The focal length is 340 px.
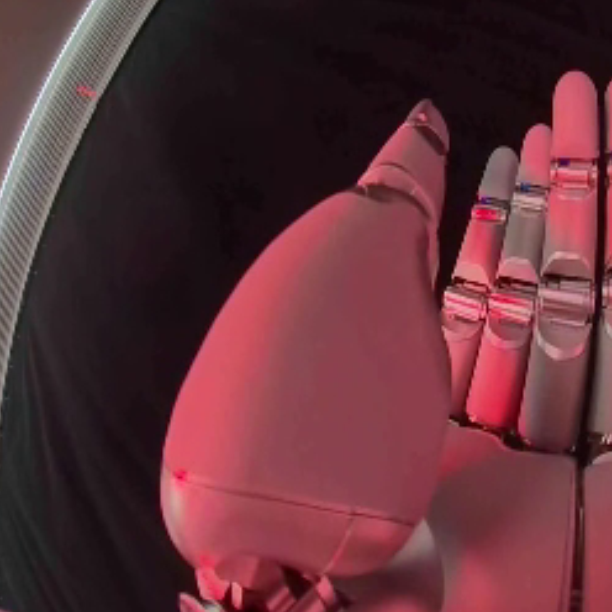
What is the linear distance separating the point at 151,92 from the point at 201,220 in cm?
46.1

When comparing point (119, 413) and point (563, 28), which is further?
point (119, 413)

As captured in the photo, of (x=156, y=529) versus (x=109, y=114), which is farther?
(x=109, y=114)

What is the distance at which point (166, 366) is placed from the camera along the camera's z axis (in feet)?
2.319

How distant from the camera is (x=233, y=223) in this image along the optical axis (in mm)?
694

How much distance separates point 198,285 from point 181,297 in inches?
1.96

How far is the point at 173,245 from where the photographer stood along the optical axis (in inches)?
29.44

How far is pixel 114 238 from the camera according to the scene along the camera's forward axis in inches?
32.93

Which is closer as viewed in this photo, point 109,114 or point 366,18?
point 366,18

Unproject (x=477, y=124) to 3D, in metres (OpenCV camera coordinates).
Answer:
(0.318, -0.272, 0.526)

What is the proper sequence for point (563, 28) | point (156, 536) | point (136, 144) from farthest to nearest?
point (136, 144) → point (156, 536) → point (563, 28)

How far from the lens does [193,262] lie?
718 mm

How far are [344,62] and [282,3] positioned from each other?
0.299 m

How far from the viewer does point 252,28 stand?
0.788 metres

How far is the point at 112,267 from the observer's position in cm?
82.1

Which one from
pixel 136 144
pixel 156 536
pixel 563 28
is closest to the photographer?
pixel 563 28

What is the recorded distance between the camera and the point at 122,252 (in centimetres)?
81.5

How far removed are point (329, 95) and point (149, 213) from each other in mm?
499

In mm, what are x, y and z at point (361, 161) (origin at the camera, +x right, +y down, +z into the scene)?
(102, -222, 609)

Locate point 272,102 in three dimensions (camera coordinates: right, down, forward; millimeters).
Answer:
(-91, -366, 711)

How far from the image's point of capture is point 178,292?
0.721 m

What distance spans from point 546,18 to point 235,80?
777 millimetres

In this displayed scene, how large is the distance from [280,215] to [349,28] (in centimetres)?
40.7
